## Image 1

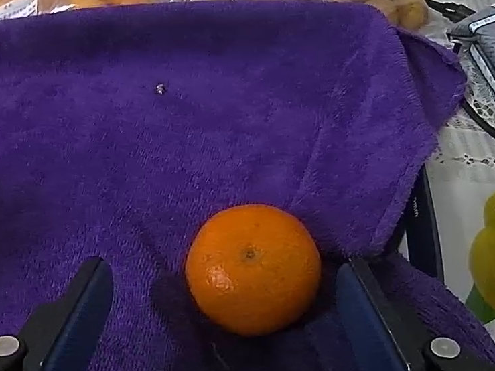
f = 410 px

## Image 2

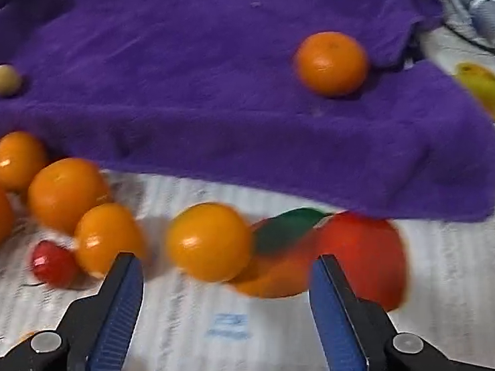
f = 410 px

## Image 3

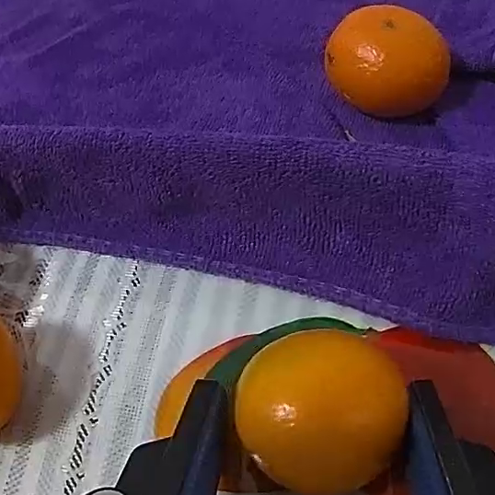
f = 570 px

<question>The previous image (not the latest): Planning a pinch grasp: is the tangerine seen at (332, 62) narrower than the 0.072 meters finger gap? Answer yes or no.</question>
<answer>Yes.</answer>
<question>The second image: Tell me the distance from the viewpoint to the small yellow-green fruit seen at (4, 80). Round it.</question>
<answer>The small yellow-green fruit seen at (4, 80) is at a depth of 0.26 meters.</answer>
